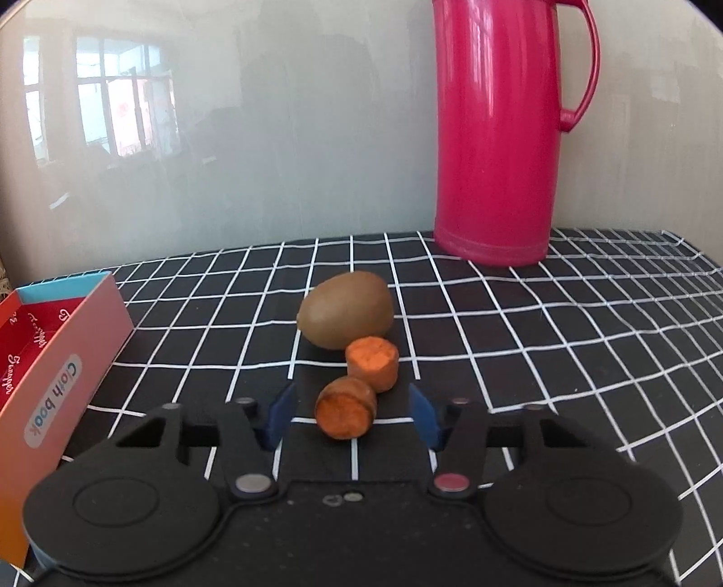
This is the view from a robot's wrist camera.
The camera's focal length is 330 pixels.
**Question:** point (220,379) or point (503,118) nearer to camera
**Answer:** point (220,379)

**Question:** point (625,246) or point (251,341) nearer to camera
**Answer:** point (251,341)

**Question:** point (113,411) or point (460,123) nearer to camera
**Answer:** point (113,411)

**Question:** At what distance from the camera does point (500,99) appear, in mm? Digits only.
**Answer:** 234

